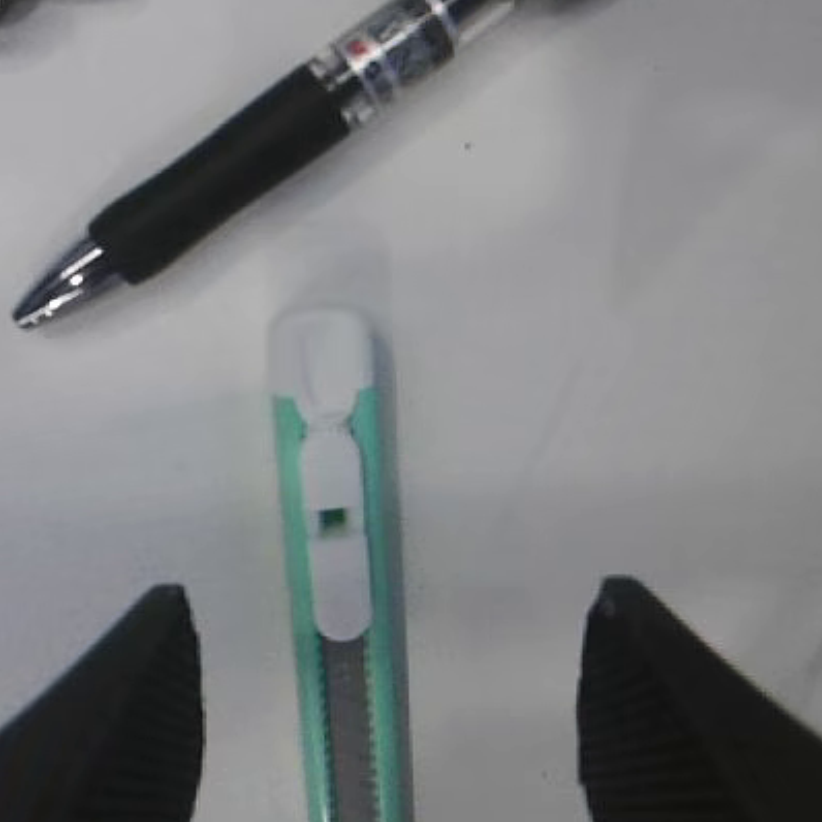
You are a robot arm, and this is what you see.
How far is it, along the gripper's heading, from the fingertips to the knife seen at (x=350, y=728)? 2.7 centimeters
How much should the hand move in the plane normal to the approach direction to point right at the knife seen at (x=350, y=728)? 0.6 centimeters to the left; 4.2 centimeters down
